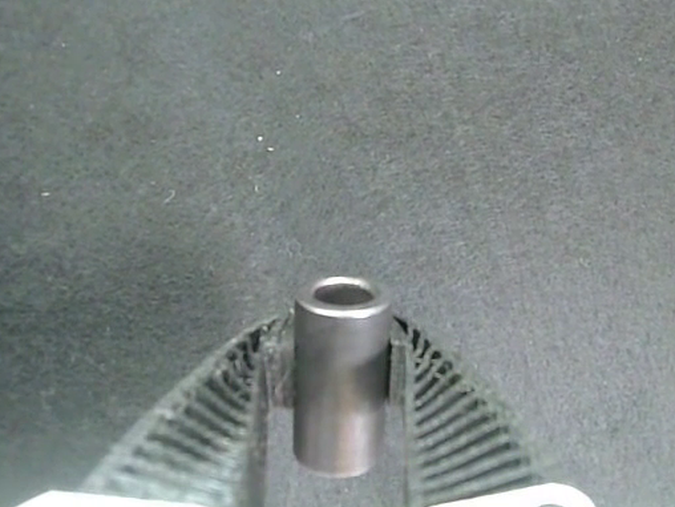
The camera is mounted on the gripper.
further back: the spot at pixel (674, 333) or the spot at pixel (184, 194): spot at pixel (674, 333)
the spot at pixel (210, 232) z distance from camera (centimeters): 17.3
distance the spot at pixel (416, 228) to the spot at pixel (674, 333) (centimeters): 9.9
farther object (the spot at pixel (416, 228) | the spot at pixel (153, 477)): spot at pixel (416, 228)
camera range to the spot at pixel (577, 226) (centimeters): 20.0
